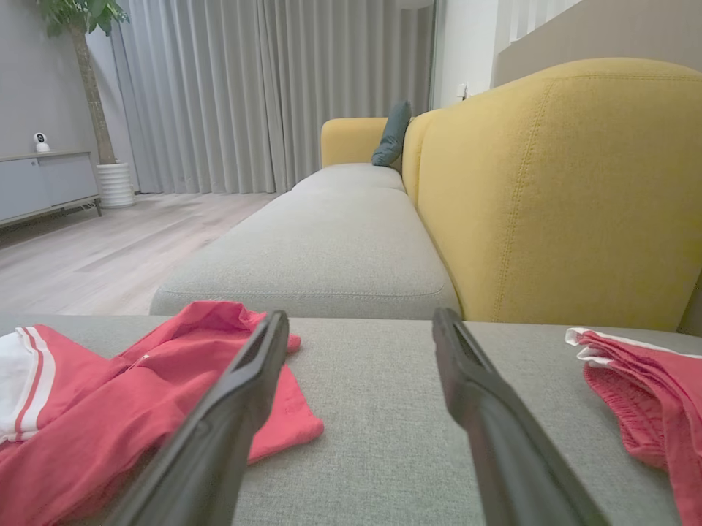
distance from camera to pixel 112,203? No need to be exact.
314 centimetres

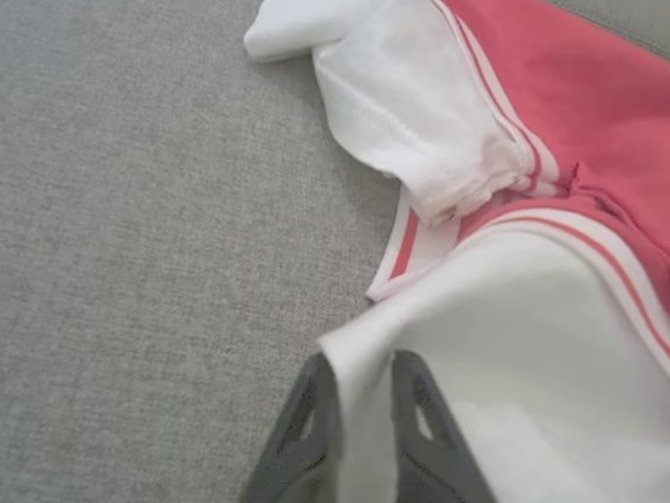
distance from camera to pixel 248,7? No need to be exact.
25 centimetres

